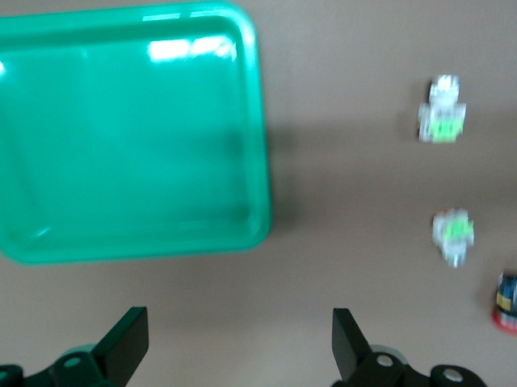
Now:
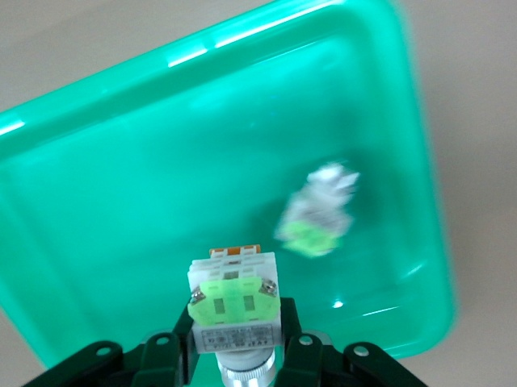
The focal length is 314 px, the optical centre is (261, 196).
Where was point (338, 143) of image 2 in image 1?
[218, 102]
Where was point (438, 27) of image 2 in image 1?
[284, 46]
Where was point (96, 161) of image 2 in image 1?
[53, 73]
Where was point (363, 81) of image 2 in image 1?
[238, 66]
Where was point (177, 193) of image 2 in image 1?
[107, 109]
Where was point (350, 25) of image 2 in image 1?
[232, 29]
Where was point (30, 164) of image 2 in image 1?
out of view
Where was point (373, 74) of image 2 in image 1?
[243, 63]
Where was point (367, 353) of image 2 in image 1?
on the gripper
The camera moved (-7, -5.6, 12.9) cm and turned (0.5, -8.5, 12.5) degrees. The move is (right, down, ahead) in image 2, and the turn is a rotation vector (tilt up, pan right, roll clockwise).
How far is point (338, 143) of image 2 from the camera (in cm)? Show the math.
Same point in image 1: (218, 102)
Lens distortion: small
Without the rotation = (218, 102) rotated by (-0.5, 8.5, -12.5) degrees = (246, 113)
Disparity in x = 246 - 338 = -92 px
Pixels from centre = 246 - 261 = -15 px
Depth = (focal length * move right - pixels from centre * move ahead) / disparity = (314 * (-7) - (-15) * 12.9) / (-92) = (-2198 - (-193.5)) / (-92) = -2004.5 / (-92) = 21.8 cm
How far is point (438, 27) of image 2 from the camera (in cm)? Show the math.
Same point in image 1: (284, 46)
Lens distortion: small
Without the rotation = (284, 46) rotated by (-0.5, 8.5, -12.5) degrees = (298, 41)
Disparity in x = 298 - 438 = -140 px
Pixels from centre = 298 - 261 = 37 px
Depth = (focal length * move right - pixels from centre * move ahead) / disparity = (314 * (-7) - 37 * 12.9) / (-140) = (-2198 - 477.3) / (-140) = -2675.3 / (-140) = 19.1 cm
